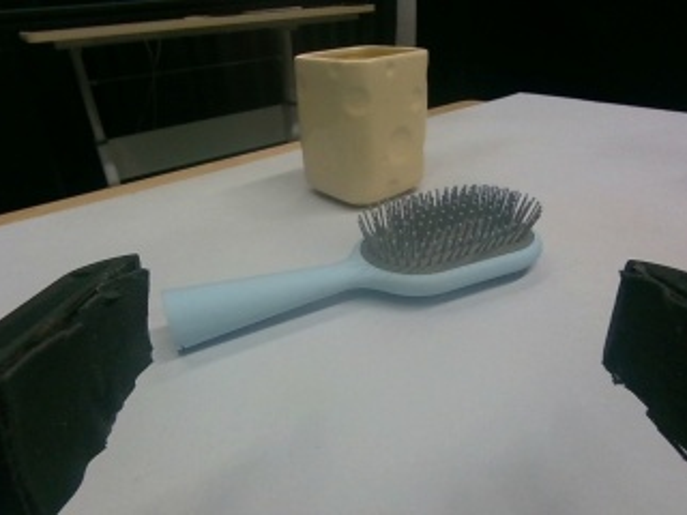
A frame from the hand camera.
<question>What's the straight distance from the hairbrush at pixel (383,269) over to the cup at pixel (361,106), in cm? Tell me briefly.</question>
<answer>Close to 13.6 cm.</answer>
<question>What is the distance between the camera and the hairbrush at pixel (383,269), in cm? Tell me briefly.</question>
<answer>About 25.3 cm.</answer>
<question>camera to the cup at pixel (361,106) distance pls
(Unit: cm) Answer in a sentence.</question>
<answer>It's roughly 32.9 cm from the lens.</answer>
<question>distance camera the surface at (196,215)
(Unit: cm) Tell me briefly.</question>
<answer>About 38.4 cm from the camera.</answer>
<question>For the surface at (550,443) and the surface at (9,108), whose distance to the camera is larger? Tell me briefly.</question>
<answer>Farther: the surface at (9,108)</answer>
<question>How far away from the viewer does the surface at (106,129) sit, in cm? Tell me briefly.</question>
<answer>161.4 cm or so.</answer>
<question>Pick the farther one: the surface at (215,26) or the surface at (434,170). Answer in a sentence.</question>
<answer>The surface at (215,26) is further away.</answer>
